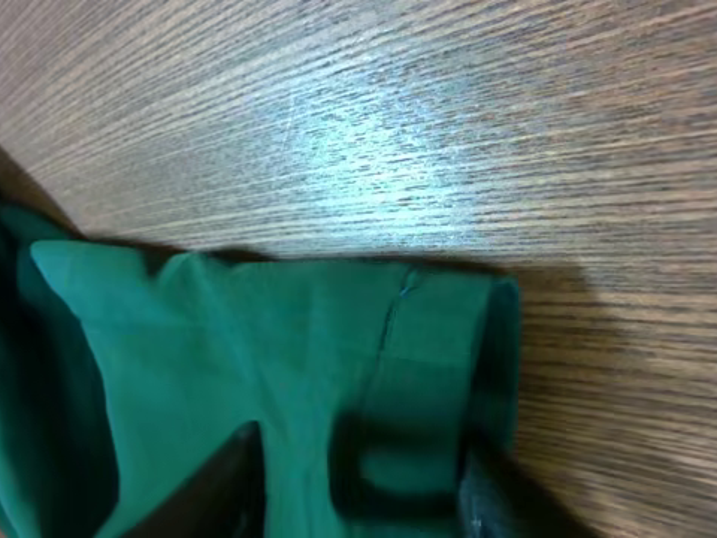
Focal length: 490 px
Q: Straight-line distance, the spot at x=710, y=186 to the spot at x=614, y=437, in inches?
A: 2.1 inches
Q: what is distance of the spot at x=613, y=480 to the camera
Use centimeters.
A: 10.2 centimeters
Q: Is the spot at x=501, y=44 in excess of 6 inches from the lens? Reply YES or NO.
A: NO
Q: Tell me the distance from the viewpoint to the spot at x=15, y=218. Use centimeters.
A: 23.8 centimeters
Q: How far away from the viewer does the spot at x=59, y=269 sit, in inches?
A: 7.7 inches
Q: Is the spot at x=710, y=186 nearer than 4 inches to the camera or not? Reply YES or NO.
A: YES
